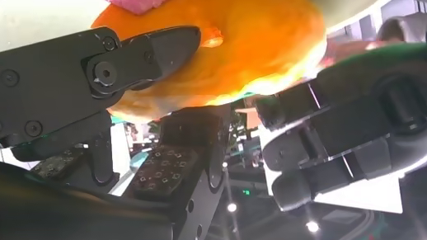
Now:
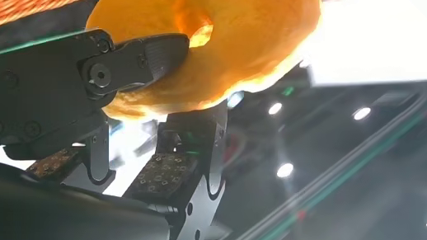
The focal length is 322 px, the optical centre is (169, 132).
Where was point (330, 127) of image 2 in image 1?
[283, 235]
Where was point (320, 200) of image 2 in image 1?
out of view
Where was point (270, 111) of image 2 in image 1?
[228, 209]
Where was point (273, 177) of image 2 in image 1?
out of view
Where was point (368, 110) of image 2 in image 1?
[320, 224]
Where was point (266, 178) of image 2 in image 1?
out of view
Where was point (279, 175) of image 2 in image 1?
out of view
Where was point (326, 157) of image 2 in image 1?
out of view
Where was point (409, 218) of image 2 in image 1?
out of view
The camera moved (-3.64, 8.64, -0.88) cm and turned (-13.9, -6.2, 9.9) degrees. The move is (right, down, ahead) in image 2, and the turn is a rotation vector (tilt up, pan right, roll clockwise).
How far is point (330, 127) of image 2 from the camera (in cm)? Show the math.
Same point in image 1: (283, 235)
Lens distortion: small
Without the rotation = (283, 235) rotated by (13.9, 6.2, -9.9) degrees = (328, 133)
Shift in y = 133 - 127 = 6 px, too small to triangulate
Depth: about 394.5 cm
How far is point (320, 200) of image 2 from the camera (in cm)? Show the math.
Same point in image 1: out of view, so can't triangulate
Depth: about 305.4 cm
